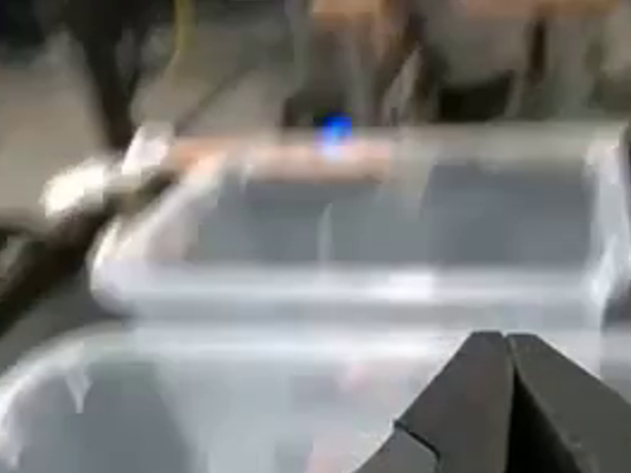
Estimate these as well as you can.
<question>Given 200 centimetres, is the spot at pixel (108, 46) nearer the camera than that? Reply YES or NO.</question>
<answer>NO</answer>
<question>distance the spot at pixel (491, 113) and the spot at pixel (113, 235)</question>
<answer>around 42.3 centimetres</answer>
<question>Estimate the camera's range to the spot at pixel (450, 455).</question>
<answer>around 6.9 centimetres</answer>
